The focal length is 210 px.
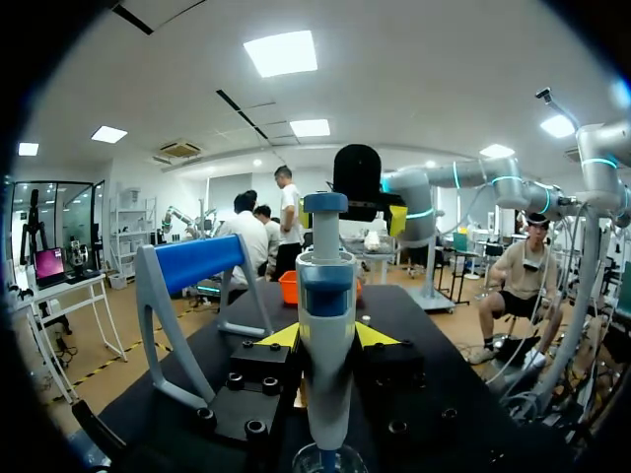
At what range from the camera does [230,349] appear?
1.394ft

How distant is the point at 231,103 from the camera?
2.02 m

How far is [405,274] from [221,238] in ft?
14.16

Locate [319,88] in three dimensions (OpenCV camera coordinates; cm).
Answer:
(-7.0, -184.7, 192.4)

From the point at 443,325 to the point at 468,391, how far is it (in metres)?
2.02

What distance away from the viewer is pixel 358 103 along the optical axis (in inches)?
90.13

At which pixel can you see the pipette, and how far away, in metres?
(325, 325), 0.090 metres

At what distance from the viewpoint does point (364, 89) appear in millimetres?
1919

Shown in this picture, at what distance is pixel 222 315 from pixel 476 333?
2.27 metres

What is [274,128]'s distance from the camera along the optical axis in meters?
3.01

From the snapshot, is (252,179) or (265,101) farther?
(252,179)

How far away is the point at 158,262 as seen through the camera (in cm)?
20.8

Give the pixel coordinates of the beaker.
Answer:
(316,461)

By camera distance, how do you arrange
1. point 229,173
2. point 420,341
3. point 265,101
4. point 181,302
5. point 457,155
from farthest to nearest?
point 229,173 → point 457,155 → point 181,302 → point 265,101 → point 420,341

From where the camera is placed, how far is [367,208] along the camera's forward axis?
0.29 m

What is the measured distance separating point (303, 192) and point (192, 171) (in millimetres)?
3204

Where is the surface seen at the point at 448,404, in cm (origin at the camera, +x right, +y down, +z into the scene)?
(21.2, 27.4, 23.8)

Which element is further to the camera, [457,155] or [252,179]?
[252,179]

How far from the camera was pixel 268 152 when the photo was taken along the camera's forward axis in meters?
3.92
